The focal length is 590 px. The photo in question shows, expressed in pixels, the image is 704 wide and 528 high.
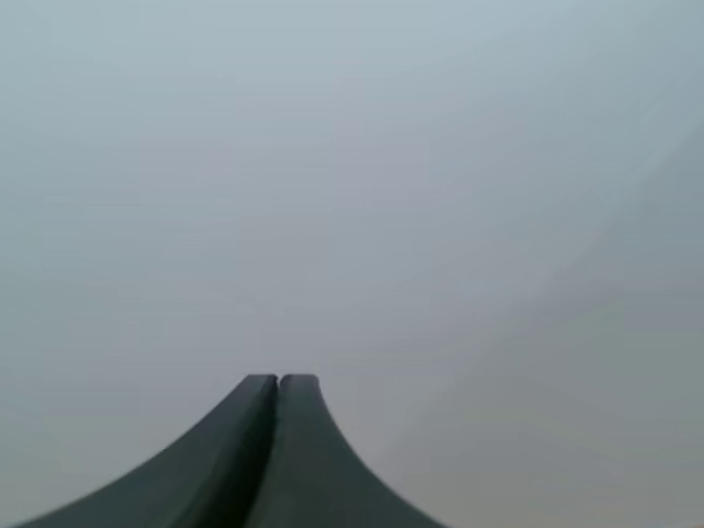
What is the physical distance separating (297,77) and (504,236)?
219mm

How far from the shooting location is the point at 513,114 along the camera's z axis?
19.31 inches

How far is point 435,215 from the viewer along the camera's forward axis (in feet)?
1.63

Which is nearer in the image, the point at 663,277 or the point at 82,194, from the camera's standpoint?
the point at 82,194

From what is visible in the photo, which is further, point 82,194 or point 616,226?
point 616,226

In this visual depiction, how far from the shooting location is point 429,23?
46.6 cm

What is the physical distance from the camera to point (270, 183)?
47.7cm

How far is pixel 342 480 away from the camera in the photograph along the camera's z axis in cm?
7.5

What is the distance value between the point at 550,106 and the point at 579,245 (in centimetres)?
12.3

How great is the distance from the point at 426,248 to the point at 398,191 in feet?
0.18

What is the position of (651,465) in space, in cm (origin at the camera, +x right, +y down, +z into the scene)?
(27.9, 18.8, 55.2)

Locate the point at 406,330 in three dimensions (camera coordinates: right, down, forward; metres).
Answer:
(0.047, 0.057, 0.512)

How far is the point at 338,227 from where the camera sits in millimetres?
490

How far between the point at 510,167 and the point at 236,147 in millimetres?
228

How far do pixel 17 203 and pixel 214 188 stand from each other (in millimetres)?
154

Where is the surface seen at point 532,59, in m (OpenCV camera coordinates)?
(0.148, -0.169, 0.483)

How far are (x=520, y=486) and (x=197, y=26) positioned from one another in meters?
0.48

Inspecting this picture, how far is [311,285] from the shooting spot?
1.627ft

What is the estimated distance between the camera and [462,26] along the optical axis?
47.0 centimetres

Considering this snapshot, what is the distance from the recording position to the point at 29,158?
45.1cm

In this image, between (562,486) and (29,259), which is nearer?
(29,259)
